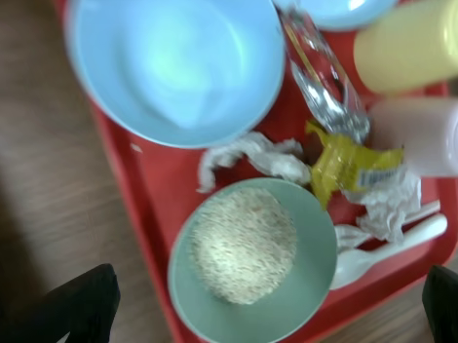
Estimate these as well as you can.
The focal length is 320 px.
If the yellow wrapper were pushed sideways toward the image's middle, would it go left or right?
Left.

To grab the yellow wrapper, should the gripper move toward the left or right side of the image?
Right.

